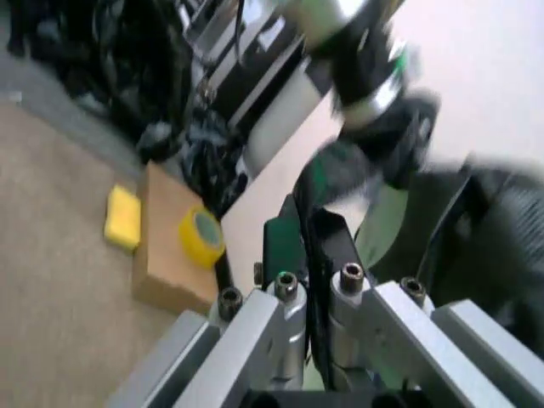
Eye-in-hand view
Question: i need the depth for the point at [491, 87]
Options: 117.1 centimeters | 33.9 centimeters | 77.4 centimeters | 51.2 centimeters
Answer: 51.2 centimeters

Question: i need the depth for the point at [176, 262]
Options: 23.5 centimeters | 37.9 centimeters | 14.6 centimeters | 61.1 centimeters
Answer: 61.1 centimeters

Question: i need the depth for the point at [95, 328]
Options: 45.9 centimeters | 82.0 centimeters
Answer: 45.9 centimeters

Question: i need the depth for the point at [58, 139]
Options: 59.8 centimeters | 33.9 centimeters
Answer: 59.8 centimeters

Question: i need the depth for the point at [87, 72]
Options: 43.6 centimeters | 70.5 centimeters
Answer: 70.5 centimeters

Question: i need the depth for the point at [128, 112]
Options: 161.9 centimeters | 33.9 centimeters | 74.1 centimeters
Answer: 74.1 centimeters

